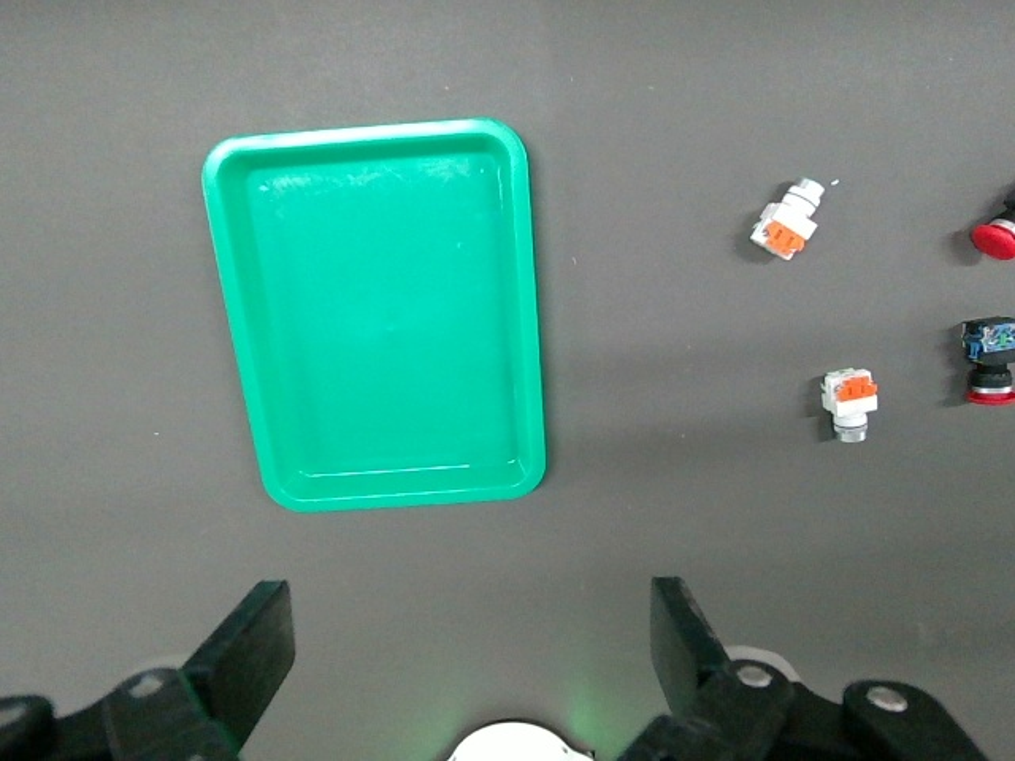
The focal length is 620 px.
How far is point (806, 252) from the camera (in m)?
0.54
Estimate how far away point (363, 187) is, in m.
0.52
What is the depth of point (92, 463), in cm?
59.3
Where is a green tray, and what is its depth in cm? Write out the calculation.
Location: (375, 244)
Endpoints: (362, 129), (391, 506)
Apparent size = sqrt((391 - 362)**2 + (506 - 129)**2) = 378 px
Actual size ~ 33.1 cm
Distance from the camera = focal length * actual size / apparent size = 620 * 33.1 / 378 = 54.3 cm
